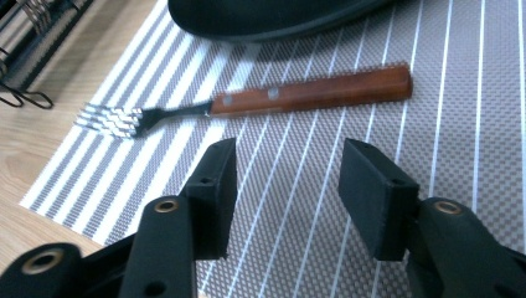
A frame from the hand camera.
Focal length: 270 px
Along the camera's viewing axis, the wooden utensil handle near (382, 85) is 0.11 m out.
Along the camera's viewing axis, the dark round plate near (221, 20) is 0.18 m out.
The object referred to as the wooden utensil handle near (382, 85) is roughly 0.10 m long.
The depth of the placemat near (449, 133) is 0.10 m.
